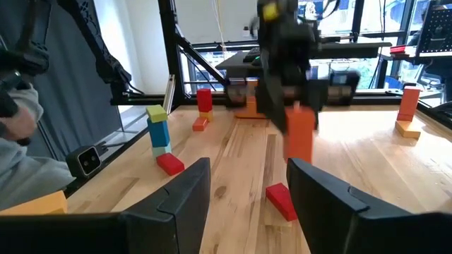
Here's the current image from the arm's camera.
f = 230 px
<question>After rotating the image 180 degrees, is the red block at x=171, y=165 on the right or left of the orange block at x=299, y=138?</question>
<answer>right</answer>
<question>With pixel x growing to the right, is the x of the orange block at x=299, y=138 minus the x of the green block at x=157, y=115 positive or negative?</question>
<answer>positive</answer>
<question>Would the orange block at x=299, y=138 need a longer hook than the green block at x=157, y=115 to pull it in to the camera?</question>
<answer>no</answer>
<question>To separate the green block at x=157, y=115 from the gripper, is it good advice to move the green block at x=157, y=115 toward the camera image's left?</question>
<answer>yes</answer>
